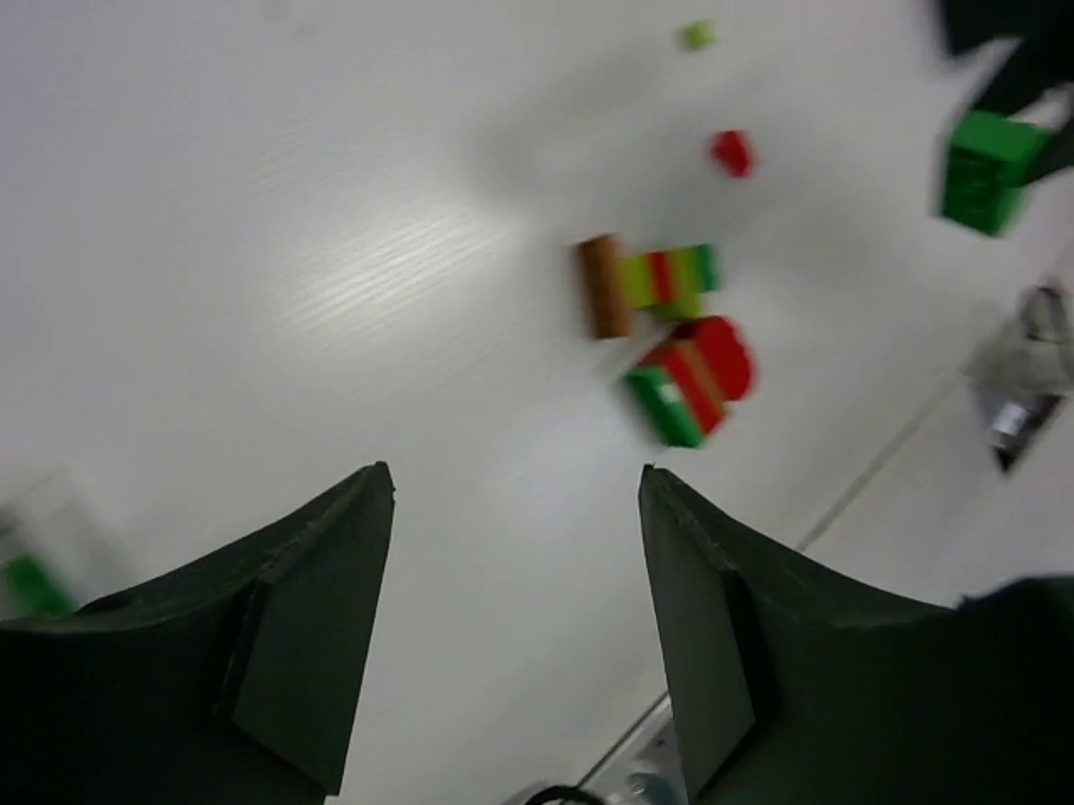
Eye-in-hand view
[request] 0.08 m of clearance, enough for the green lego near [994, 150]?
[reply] yes
